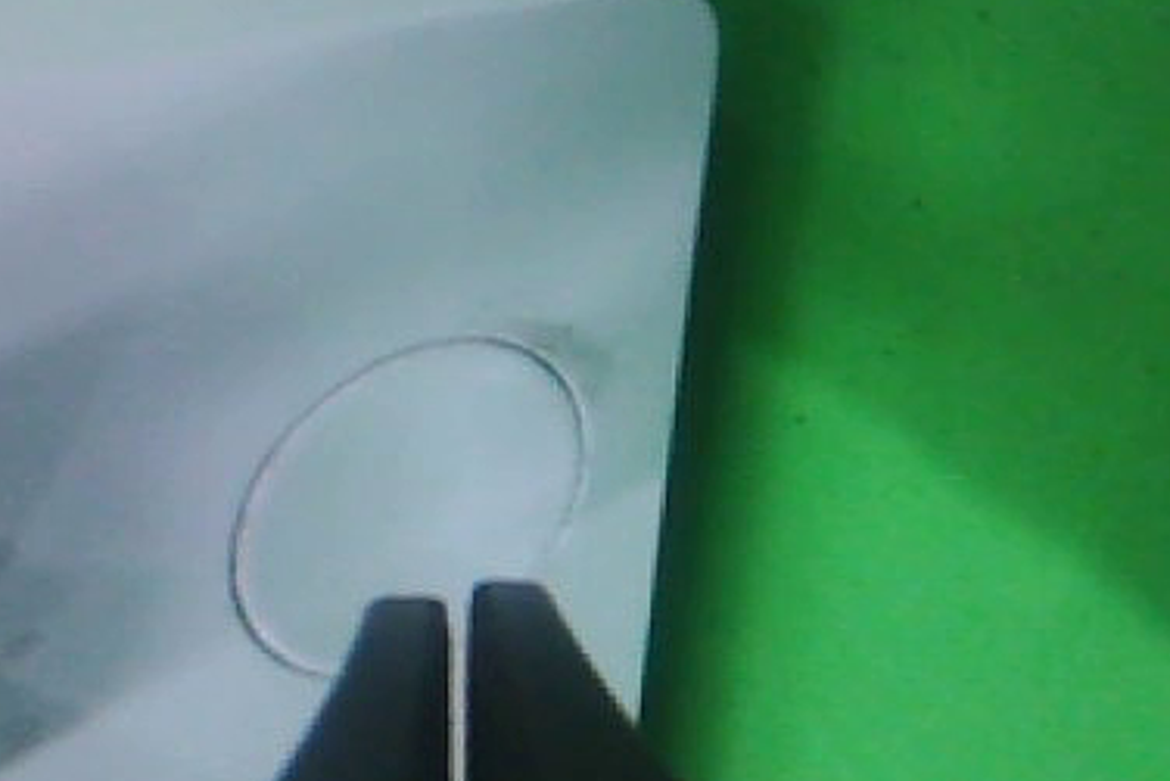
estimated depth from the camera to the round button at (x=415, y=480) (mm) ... 134
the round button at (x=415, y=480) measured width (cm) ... 3
